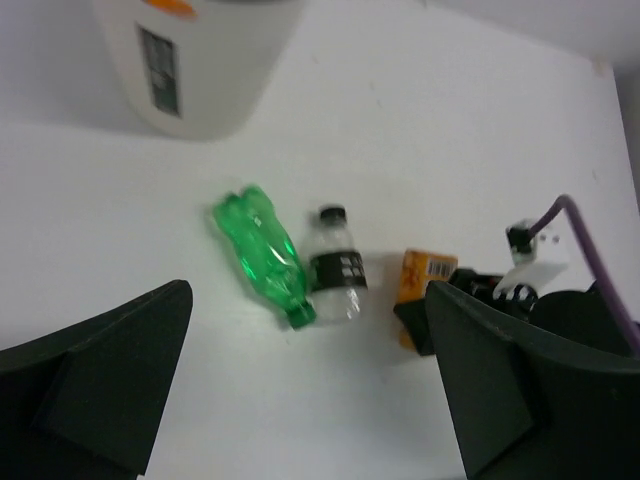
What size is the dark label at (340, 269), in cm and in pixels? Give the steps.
True size ≈ 5.6 cm
Edges: (312, 272), (363, 268)
Size in the image = √((363 - 312)² + (272 - 268)²) = 51 px
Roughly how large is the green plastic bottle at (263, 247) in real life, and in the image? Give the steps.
True size ≈ 15.8 cm
Edges: (232, 193), (307, 323)
Size in the image = √((307 - 232)² + (323 - 193)²) = 150 px
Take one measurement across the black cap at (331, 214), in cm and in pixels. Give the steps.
True size ≈ 3.1 cm
Edges: (319, 214), (345, 214)
Size in the image = 345 - 319 = 26 px
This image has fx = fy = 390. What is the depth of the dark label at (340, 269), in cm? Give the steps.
Distance = focal length · true size / size in the image = 390 · 5.6 / 51 = 42.8 cm
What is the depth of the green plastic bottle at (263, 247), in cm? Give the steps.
Distance = focal length · true size / size in the image = 390 · 15.8 / 150 = 41.1 cm
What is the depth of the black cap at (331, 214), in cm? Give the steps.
Distance = focal length · true size / size in the image = 390 · 3.1 / 26 = 46.5 cm
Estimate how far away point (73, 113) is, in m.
0.411
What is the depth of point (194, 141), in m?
0.449
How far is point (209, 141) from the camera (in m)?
0.456
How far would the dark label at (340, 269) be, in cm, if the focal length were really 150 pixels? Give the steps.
Distance = focal length · true size / size in the image = 150 · 5.6 / 51 = 16.5 cm
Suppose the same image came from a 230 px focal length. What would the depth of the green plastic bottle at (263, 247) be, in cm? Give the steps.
Distance = focal length · true size / size in the image = 230 · 15.8 / 150 = 24.2 cm
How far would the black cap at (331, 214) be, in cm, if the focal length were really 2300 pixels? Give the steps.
Distance = focal length · true size / size in the image = 2300 · 3.1 / 26 = 274.2 cm
